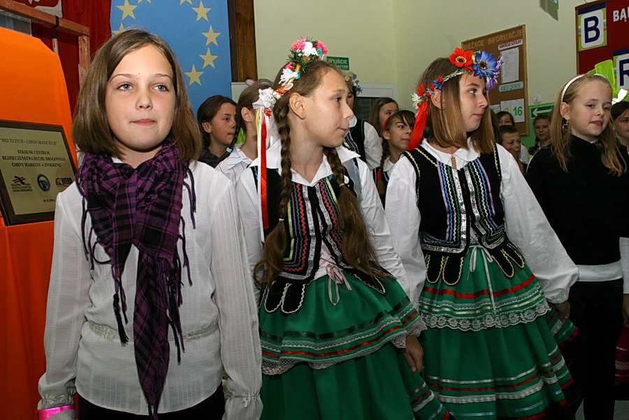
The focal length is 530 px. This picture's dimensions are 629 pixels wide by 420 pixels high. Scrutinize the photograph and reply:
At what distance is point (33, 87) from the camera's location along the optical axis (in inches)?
85.6

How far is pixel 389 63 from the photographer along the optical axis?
22.8 feet

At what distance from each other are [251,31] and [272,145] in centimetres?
407

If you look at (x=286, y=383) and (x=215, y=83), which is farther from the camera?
(x=215, y=83)

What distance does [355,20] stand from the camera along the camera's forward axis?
260 inches

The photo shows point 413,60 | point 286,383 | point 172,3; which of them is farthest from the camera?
point 413,60

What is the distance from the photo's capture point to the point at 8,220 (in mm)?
1923

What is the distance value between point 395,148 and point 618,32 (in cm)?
230

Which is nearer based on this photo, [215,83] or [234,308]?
[234,308]

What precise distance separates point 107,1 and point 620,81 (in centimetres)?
461

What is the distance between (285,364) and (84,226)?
71 cm

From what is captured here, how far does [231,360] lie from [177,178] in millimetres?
460

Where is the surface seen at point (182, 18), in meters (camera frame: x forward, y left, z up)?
(5.27, 1.31, 1.91)

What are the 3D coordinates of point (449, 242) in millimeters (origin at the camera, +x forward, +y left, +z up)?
(2061, -527, -127)

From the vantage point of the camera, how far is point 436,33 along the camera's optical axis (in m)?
6.33

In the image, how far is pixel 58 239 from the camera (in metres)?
1.29

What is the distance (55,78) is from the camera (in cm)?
231

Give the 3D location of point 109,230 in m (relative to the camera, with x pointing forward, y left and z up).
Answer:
(1.24, 0.48, -0.05)

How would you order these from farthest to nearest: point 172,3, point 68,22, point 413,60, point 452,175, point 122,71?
point 413,60, point 172,3, point 68,22, point 452,175, point 122,71

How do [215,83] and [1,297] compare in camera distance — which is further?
[215,83]

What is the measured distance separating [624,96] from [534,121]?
68.4 inches

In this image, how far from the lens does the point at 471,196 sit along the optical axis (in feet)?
6.78

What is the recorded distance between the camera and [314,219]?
5.85ft
